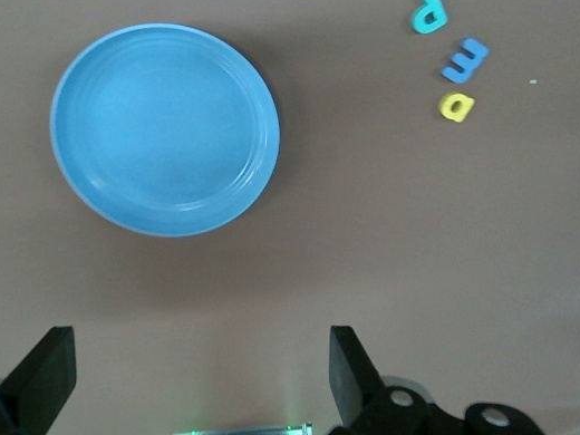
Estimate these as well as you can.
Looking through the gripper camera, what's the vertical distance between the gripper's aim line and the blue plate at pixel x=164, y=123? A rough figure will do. Shift 3 inches up to line up.
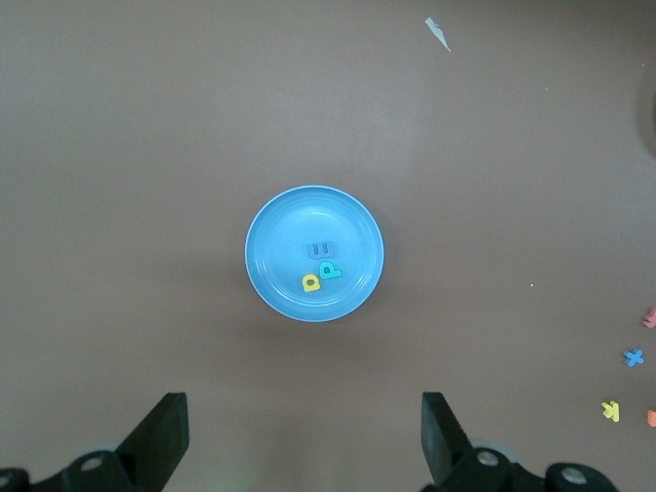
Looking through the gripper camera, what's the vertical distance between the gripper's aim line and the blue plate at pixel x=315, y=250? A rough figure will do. Shift 1 inch up to line up.
